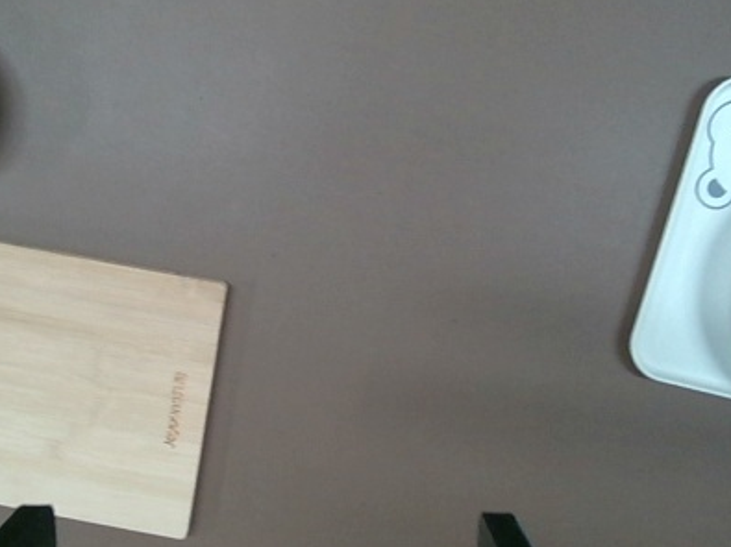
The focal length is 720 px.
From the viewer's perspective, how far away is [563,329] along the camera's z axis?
2.100 ft

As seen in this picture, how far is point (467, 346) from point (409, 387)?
2.44 inches

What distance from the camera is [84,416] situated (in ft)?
2.03

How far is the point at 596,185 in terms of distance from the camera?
2.054ft

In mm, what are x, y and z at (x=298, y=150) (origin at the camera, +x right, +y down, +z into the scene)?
(-58, -105, 611)

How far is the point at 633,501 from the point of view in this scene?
66.2 centimetres

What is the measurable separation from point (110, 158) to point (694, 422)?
56.4 centimetres

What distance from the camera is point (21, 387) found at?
61.4cm

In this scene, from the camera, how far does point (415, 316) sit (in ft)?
2.08

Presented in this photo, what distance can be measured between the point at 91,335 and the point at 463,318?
32.5cm

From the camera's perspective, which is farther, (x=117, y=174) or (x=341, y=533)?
(x=341, y=533)

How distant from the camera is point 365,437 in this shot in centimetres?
64.4

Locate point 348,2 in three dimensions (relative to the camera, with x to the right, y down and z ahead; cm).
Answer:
(-1.5, -22.5, 59.8)

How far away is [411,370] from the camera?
639 millimetres

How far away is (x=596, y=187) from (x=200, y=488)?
44.0cm

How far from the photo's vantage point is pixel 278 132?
0.61 meters

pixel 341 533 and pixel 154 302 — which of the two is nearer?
pixel 154 302

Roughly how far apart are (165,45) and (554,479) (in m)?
0.51

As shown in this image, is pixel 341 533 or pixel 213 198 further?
pixel 341 533

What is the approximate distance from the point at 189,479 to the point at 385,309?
0.23 meters

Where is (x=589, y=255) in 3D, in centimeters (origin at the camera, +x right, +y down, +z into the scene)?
(19.2, -1.5, 63.3)
